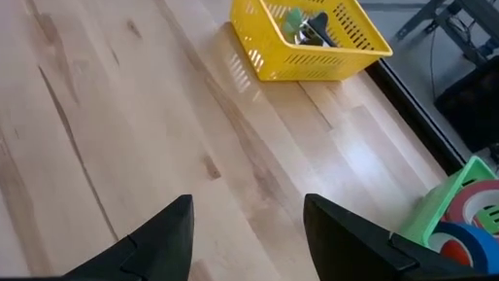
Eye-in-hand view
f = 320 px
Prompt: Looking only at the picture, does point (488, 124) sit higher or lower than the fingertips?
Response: higher

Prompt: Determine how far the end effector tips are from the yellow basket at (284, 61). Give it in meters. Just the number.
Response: 0.21

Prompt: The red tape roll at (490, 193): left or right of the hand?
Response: right

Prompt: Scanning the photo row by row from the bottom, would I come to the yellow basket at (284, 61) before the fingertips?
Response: no

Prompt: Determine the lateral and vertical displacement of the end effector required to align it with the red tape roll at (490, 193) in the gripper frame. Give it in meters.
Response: right: 0.21, then down: 0.07

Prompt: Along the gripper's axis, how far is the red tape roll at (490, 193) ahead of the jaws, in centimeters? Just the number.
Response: 14

